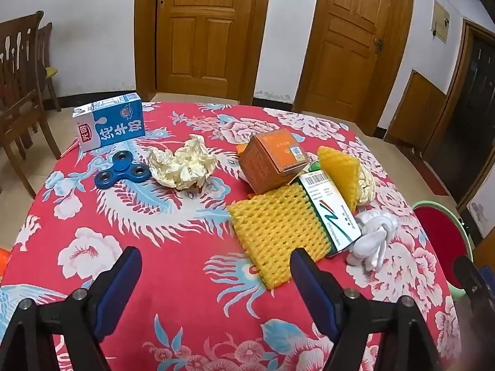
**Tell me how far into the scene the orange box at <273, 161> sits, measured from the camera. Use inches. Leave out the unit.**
7.1

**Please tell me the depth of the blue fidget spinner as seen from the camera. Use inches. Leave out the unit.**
9.8

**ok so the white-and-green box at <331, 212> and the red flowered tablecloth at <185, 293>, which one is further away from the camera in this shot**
white-and-green box

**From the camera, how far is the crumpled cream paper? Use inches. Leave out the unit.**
8.9

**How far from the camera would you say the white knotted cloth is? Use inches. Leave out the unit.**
6.7

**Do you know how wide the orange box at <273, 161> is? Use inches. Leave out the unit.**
2.5

